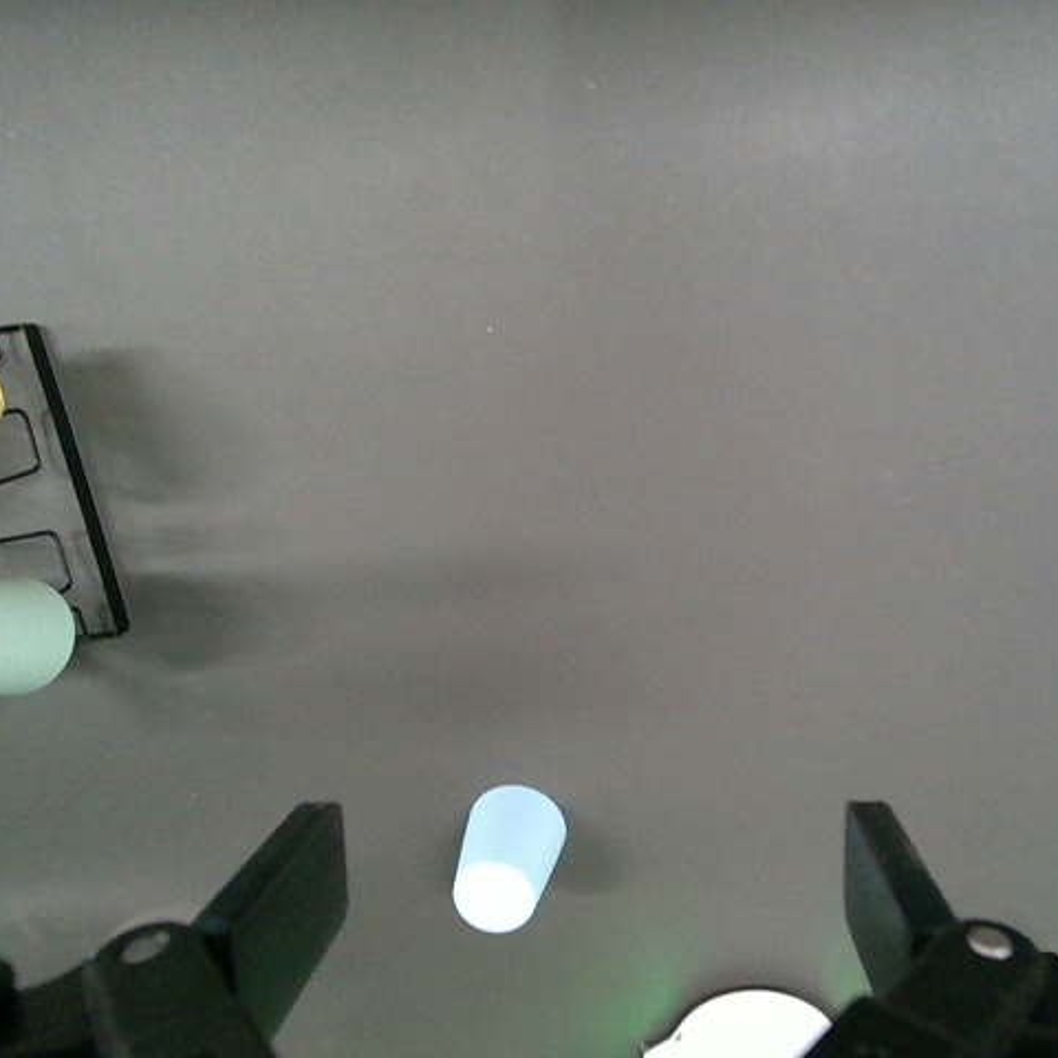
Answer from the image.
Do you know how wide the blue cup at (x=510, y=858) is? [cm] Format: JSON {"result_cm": 6.9}
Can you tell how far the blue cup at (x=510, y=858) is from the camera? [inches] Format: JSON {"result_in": 22.9}
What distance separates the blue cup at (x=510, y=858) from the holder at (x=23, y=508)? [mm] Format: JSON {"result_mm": 433}
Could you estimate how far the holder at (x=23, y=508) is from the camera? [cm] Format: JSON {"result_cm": 61.3}
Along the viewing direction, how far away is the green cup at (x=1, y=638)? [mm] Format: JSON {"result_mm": 504}
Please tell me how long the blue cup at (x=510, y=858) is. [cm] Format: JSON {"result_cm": 10.9}
